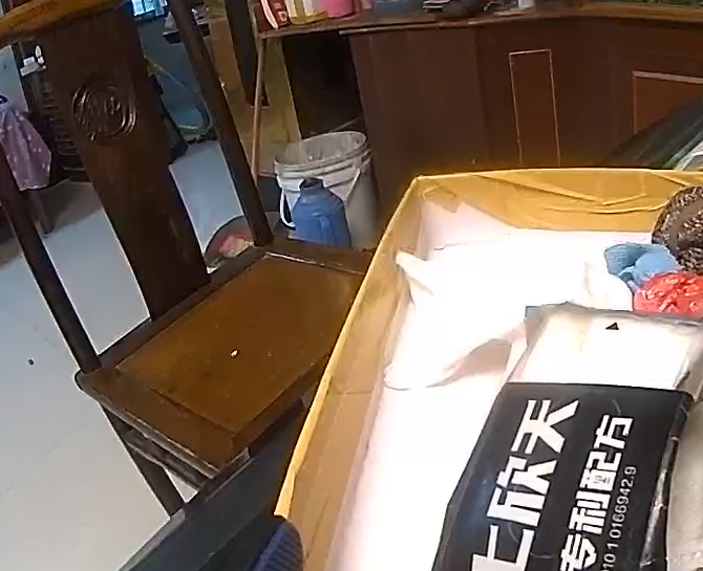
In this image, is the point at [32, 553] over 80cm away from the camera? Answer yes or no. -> Yes
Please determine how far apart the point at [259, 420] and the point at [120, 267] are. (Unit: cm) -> 203.8cm or so.
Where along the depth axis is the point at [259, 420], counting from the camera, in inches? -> Looks like 28.5in.
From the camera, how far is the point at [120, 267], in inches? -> The depth is 100.7in.
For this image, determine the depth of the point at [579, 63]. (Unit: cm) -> About 142.4cm.
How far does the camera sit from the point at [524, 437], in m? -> Approximately 0.137m.
